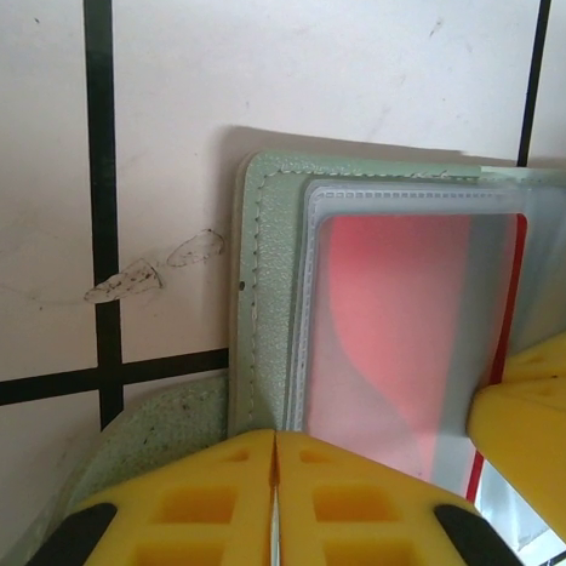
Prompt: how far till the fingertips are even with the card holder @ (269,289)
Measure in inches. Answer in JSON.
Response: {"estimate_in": 0.3}

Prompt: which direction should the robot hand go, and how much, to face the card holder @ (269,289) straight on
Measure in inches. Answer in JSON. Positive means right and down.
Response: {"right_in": -0.1, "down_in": -1.3}

